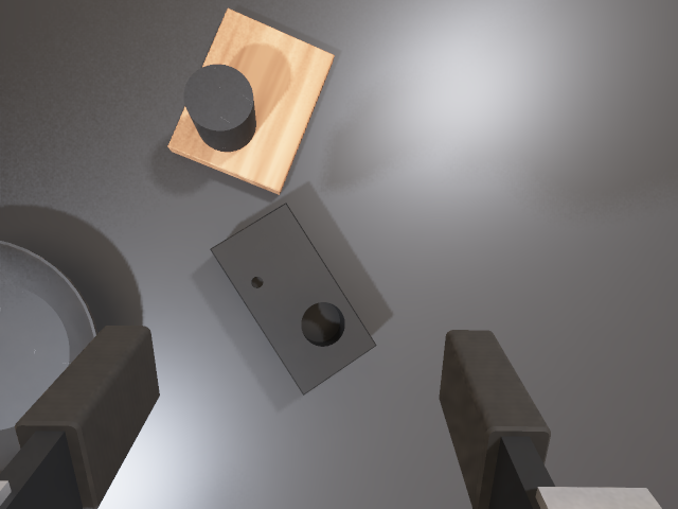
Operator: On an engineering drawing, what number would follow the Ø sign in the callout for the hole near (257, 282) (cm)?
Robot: 0.5
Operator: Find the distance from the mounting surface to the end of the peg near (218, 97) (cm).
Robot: 3.0
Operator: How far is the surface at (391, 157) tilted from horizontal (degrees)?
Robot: 0
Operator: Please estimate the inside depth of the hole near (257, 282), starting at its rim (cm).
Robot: 0.4
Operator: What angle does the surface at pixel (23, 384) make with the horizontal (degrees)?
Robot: 0
